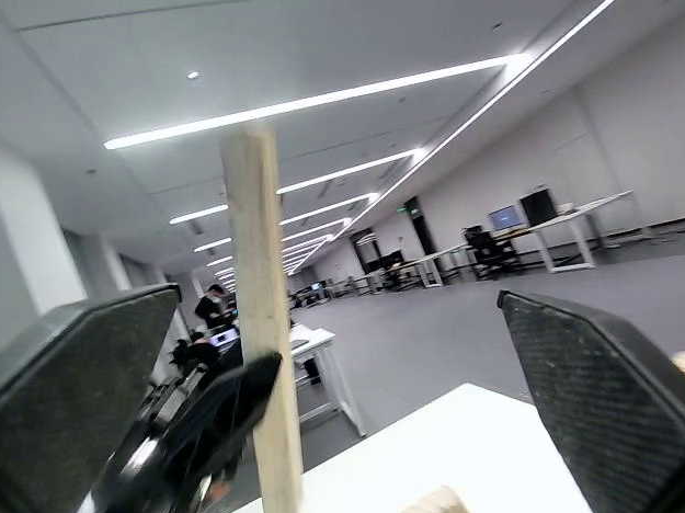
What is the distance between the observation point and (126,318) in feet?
0.24

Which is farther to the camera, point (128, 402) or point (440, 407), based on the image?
point (440, 407)

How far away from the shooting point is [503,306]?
9.4 centimetres

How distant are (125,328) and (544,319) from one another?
0.09 metres

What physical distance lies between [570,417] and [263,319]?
0.14 metres

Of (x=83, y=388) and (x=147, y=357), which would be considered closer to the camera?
(x=83, y=388)

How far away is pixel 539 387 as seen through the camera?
7.8 cm

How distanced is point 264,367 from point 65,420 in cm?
12.5

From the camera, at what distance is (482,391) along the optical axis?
29.88 inches

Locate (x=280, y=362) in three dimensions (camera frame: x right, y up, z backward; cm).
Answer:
(-3.4, -5.8, -18.1)

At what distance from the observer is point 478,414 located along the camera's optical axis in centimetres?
67.5

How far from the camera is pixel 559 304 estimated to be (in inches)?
2.87

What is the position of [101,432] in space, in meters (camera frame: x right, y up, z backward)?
(-0.048, -0.035, -0.064)

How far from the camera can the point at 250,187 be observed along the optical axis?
172 mm

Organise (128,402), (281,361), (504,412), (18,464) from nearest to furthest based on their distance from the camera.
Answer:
1. (18,464)
2. (128,402)
3. (281,361)
4. (504,412)

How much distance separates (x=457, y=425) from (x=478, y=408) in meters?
0.07

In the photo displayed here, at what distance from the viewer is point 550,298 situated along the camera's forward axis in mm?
79

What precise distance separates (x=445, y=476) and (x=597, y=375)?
0.60 metres

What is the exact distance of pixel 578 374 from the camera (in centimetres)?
6.5

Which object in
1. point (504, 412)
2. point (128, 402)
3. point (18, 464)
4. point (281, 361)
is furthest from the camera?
point (504, 412)

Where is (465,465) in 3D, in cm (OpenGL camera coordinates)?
(20.6, -35.1, -54.3)

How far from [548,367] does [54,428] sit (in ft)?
0.32
